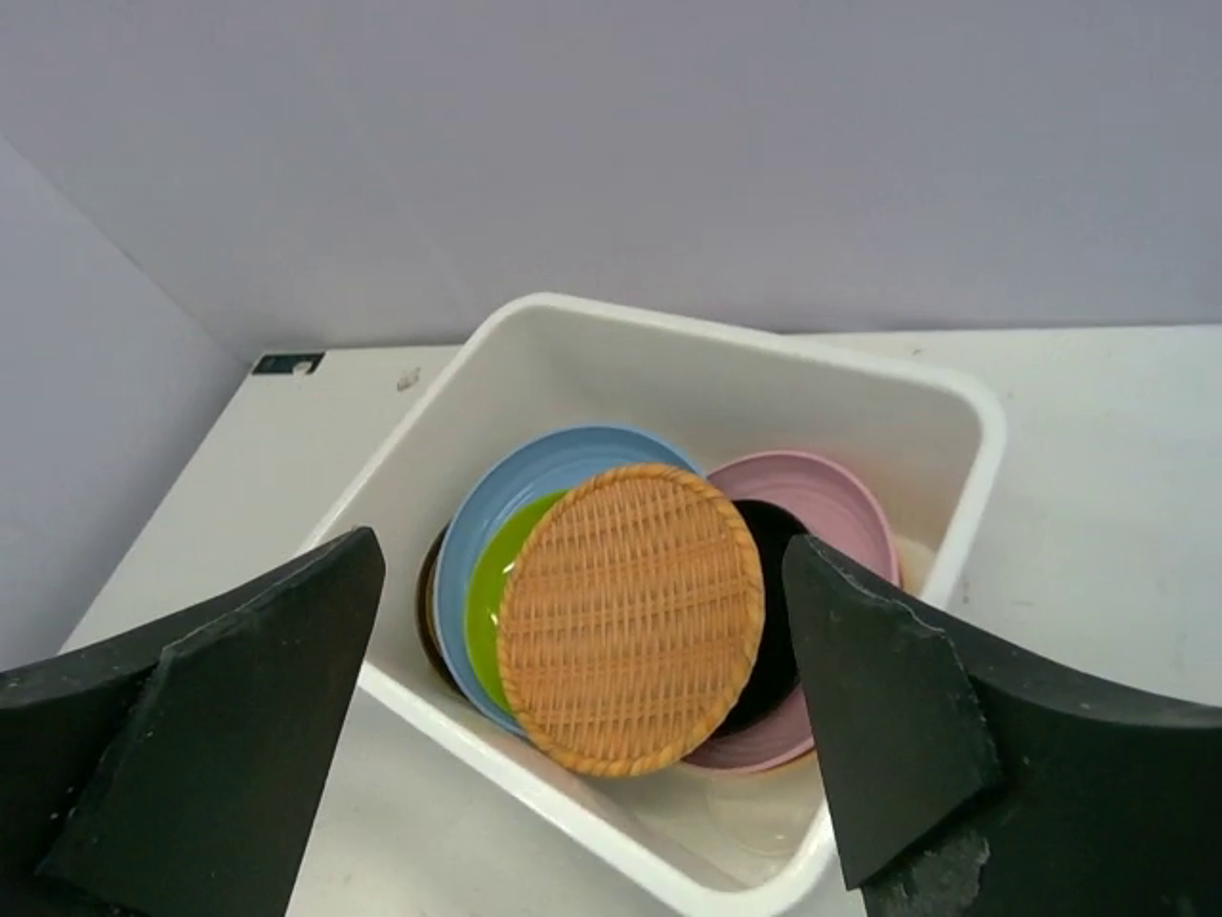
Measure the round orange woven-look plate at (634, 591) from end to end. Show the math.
True size ≈ 17.4 cm
Edges: (631, 467), (631, 774)
Size in the image = 774 − 467 = 307 px
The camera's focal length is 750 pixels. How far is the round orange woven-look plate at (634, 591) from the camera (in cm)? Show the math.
Distance = focal length × true size / size in the image = 750 × 17.4 / 307 = 42.5 cm
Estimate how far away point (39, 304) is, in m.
0.753
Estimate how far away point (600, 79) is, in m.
0.515
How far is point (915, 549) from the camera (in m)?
0.466
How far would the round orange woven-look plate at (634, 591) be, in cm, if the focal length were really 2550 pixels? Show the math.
Distance = focal length × true size / size in the image = 2550 × 17.4 / 307 = 144.5 cm
